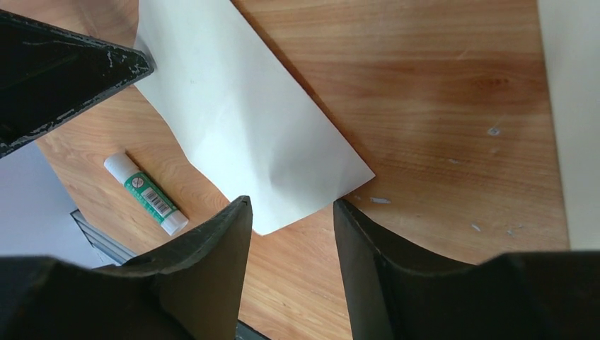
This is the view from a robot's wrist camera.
Camera-to-spot at (130, 81) range? Give it in metres. Use a full sentence.
The camera sees the spot at (130, 81) at a depth of 0.168 m.
How much distance separates the camera from the spot at (124, 180)? Give it in metres. Tell me briefly.
The depth at the spot at (124, 180) is 0.258 m.
Depth of the spot at (308, 37) from the viewer? Give it in metres. Use a full sentence.
The spot at (308, 37) appears at a camera distance of 0.115 m.
